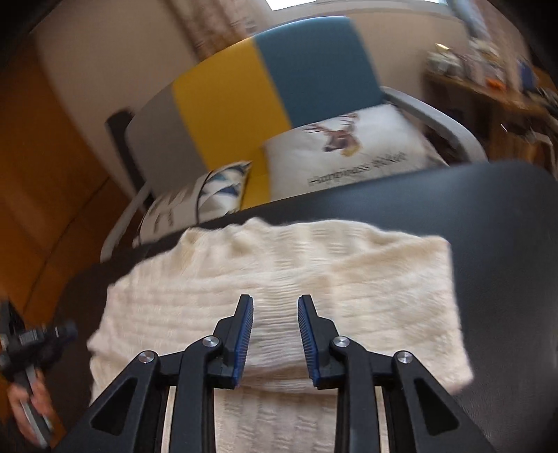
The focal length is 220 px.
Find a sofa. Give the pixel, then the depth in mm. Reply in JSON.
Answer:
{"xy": [227, 115], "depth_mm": 694}

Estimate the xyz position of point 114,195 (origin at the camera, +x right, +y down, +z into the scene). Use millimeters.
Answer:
(-1124, -323, 1178)

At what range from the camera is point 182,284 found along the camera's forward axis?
255mm

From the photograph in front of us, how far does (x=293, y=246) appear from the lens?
0.23m

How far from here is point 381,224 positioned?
0.22 m

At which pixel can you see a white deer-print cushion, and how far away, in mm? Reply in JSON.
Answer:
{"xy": [349, 149], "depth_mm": 508}

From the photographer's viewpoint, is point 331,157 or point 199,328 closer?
point 199,328

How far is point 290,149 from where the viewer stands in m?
0.60

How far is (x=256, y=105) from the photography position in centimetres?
65.9

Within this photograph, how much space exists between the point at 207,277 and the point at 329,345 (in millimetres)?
204

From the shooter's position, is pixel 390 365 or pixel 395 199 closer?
pixel 390 365

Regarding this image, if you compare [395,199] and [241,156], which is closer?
[395,199]

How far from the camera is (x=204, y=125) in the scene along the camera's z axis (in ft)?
2.39

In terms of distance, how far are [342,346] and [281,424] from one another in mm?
123

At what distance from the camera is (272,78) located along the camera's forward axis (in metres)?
0.59

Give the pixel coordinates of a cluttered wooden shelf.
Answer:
(487,80)

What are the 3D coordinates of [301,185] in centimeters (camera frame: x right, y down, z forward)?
(7.2, -14.9, 55.6)

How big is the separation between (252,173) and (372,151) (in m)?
0.49

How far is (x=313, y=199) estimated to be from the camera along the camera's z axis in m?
0.29

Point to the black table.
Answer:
(506, 244)

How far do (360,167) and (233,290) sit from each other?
456 mm

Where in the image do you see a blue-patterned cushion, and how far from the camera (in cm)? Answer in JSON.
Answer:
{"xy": [223, 185], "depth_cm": 69.0}
